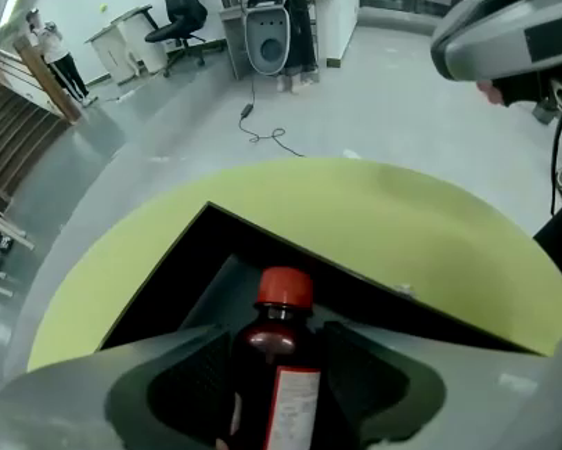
How far back from the lens is the round yellow-green table at [404, 218]?
a) 0.16 m
b) 0.23 m
Answer: a) 0.16 m
How far back from the lens is pixel [269, 157]?
a) 0.21 m
b) 1.21 m
c) 0.38 m
d) 0.68 m
Answer: b) 1.21 m
How far back from the lens is pixel [188, 165]?
a) 0.48 m
b) 1.27 m
c) 0.78 m
d) 0.30 m
Answer: b) 1.27 m
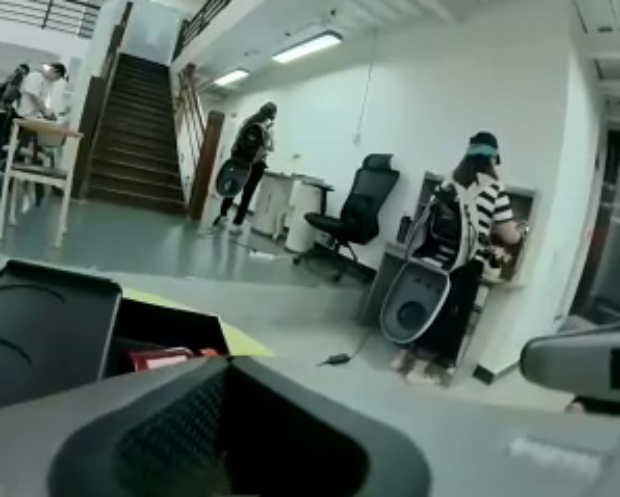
How far back from the lens is pixel [344, 221]?
a) 5.60 m
b) 2.66 m
c) 1.27 m
d) 0.60 m
Answer: b) 2.66 m
How far back from the lens is pixel [379, 304]?
a) 2.43 m
b) 1.14 m
Answer: a) 2.43 m
How far back from the lens is pixel [435, 329]?
a) 1.12 m
b) 1.77 m
Answer: b) 1.77 m
